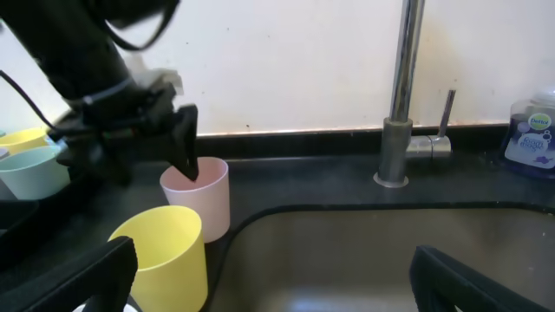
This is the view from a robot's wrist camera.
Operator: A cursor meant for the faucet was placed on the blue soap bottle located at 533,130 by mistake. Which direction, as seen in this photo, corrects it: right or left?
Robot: left
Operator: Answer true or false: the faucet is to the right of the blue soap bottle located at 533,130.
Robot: false
